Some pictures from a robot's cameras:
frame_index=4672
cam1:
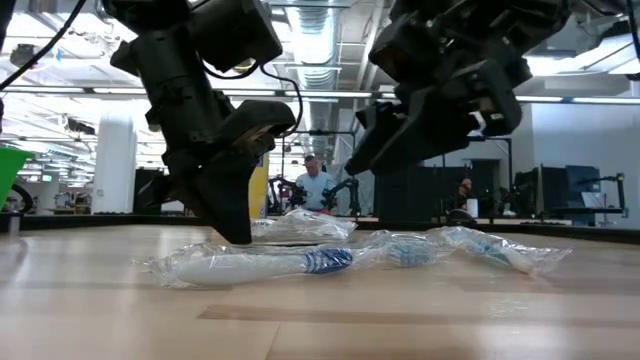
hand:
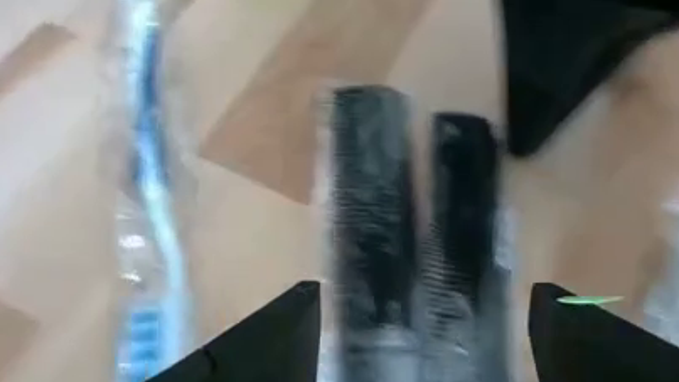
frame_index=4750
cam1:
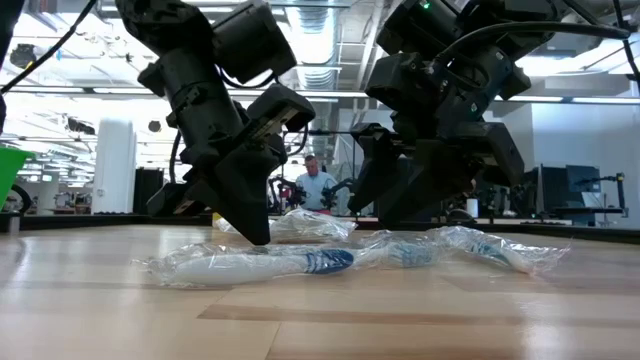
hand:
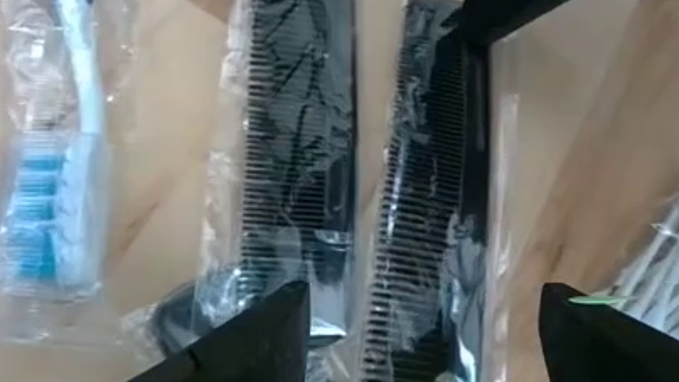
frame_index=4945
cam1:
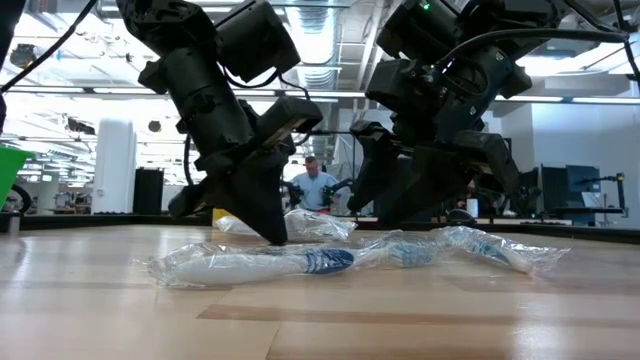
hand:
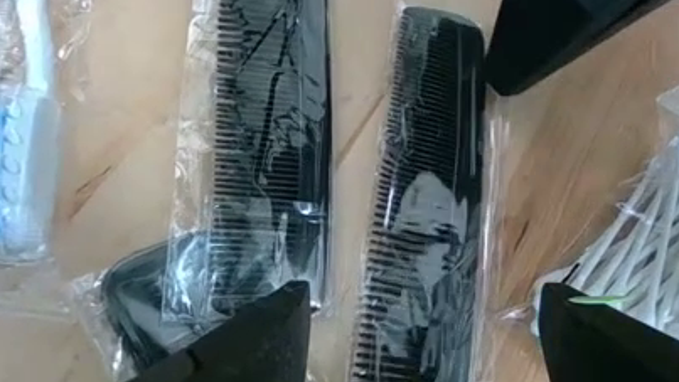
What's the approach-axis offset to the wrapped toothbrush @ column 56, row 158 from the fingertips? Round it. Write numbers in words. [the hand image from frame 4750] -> one inch
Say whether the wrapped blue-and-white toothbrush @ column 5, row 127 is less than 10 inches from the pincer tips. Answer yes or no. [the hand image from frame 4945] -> yes
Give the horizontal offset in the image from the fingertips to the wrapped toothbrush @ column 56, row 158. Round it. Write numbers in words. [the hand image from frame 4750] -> three inches to the left
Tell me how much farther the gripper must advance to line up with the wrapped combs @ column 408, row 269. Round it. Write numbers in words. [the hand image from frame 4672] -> three inches
